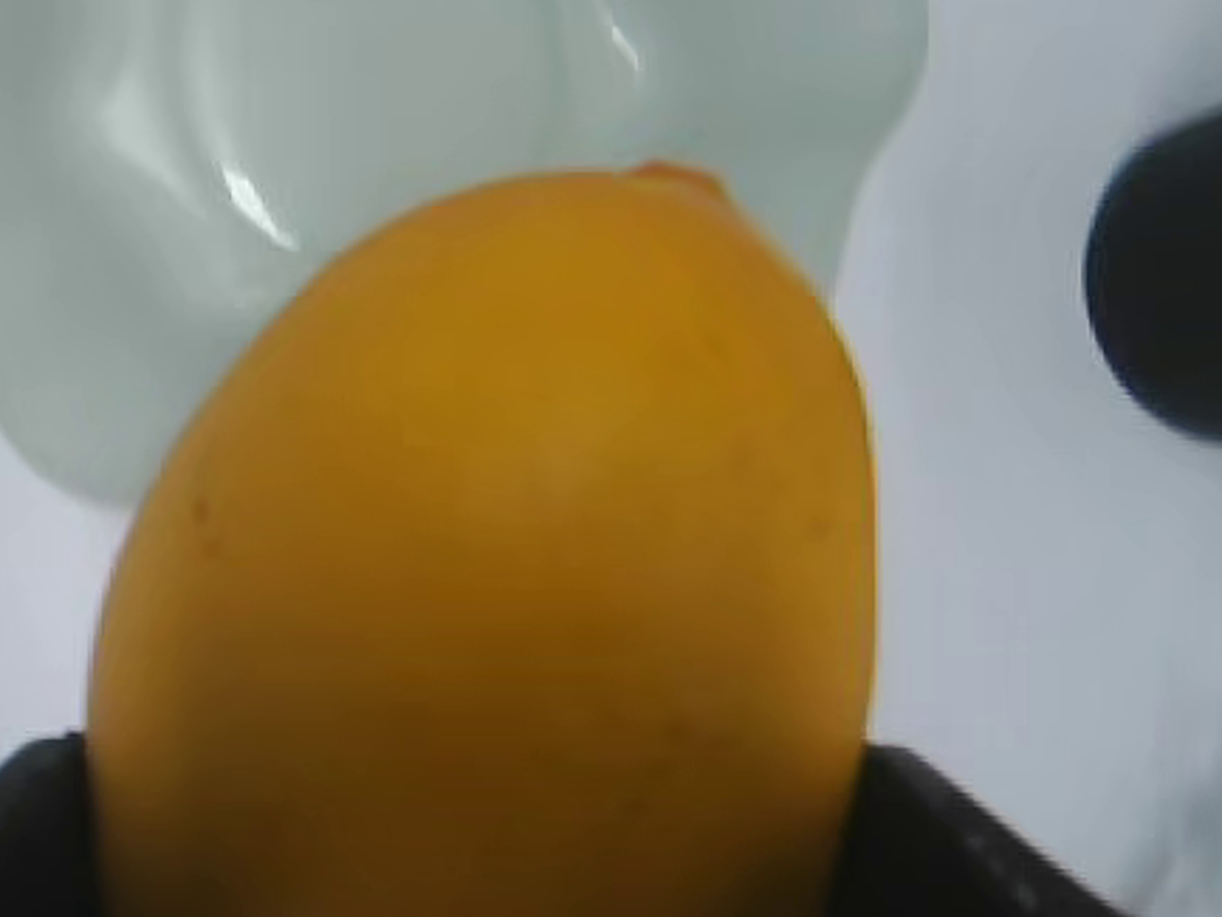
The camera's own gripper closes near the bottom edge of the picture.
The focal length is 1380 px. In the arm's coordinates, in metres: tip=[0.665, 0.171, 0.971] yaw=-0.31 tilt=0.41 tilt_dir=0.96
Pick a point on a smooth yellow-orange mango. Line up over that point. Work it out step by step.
Smooth yellow-orange mango: at (484, 661)
Spot straight below the gripper: (464, 882)
Gap right in the picture ≈ -0.002 m
Gap up in the picture ≈ 0.022 m
Picture right, in the arm's axes = (cos(yaw), sin(yaw)) = (cos(-0.31), sin(-0.31)) = (0.952, -0.305)
Picture up, in the arm's axes = (-sin(yaw), cos(yaw)) = (0.305, 0.952)
Move = gap right × picture right + gap up × picture up = -0.002 × (0.952, -0.305) + 0.022 × (0.305, 0.952) = (0.005, 0.022) m
Target = tip + move = (0.665, 0.171) + (0.005, 0.022) = (0.670, 0.193) m
Length of the move = √(0.005² + 0.022²) = 0.023 m
Lined up before moving (within 0.02 m)? 0.023 ≥ 0.02, so no
